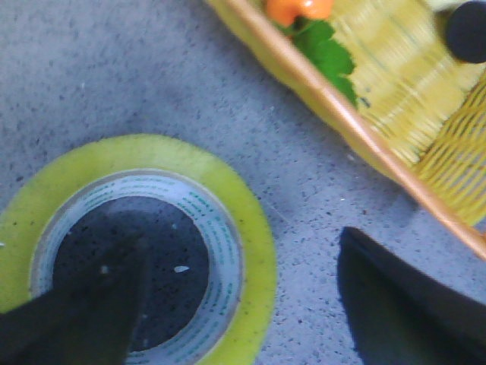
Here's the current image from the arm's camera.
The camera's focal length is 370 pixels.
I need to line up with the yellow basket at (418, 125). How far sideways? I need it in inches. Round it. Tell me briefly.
Should be 5 inches right.
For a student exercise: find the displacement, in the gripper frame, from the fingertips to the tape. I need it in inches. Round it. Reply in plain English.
1 inch left, 1 inch up and 2 inches forward, relative to the hand.
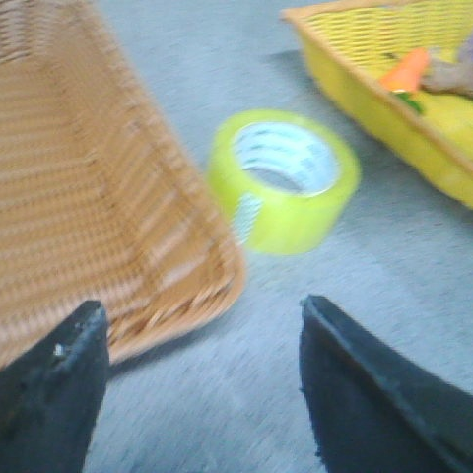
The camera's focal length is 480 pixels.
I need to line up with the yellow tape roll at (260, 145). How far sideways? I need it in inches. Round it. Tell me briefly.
Should be 2 inches right.
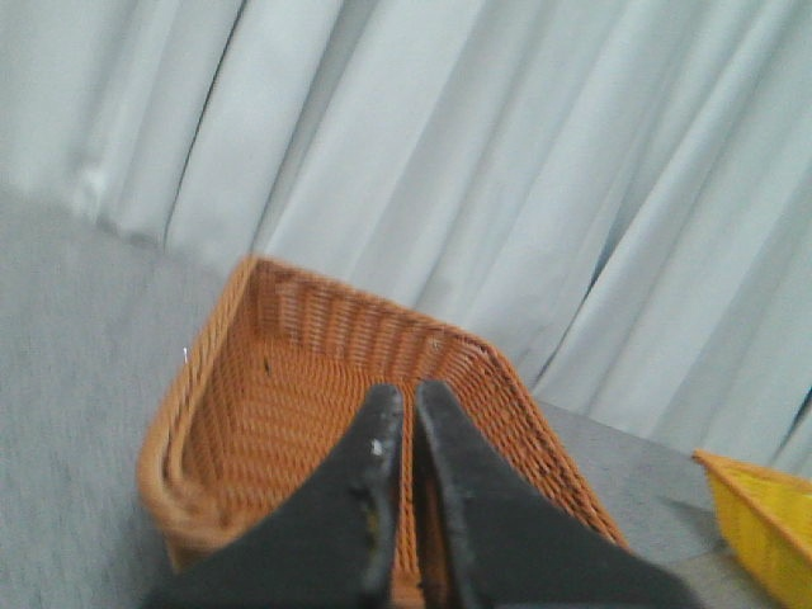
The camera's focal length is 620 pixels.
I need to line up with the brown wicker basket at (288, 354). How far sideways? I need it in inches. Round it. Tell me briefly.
Should be 4 inches left.
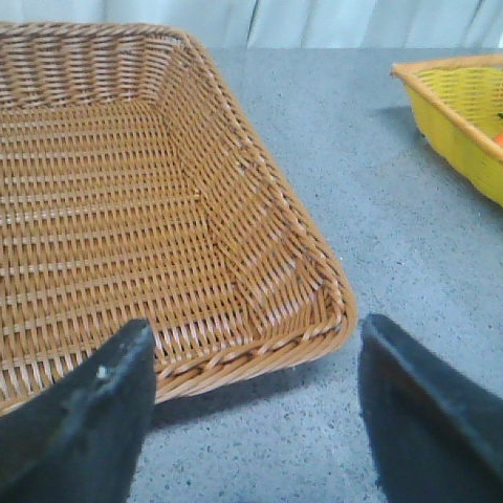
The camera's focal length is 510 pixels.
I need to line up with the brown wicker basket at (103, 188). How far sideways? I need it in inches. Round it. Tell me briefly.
Should be 4 inches left.
